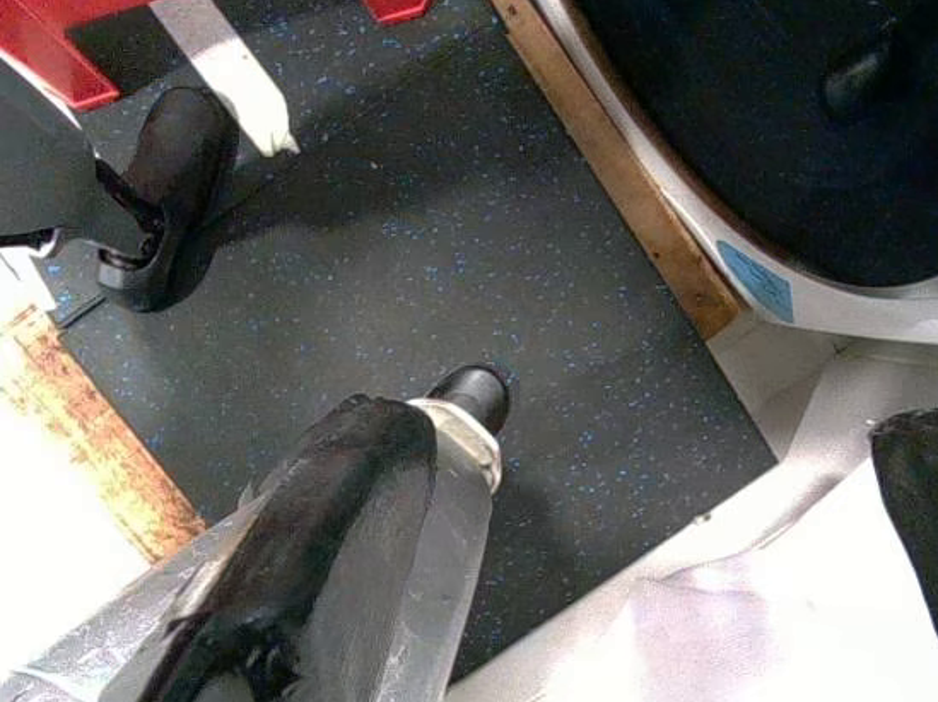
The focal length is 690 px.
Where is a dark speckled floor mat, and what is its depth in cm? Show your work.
Pixel: (410, 250)
Edges: (158, 459), (588, 168)
Size in pixels = √((588 - 158)² + (459 - 168)²) = 519 px
Actual size ≈ 47.7 cm
Distance = focal length · actual size / size in pixels = 690 · 47.7 / 519 = 63.4 cm
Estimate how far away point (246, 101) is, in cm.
59.3
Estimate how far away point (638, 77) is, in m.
0.551
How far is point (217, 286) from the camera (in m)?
0.616
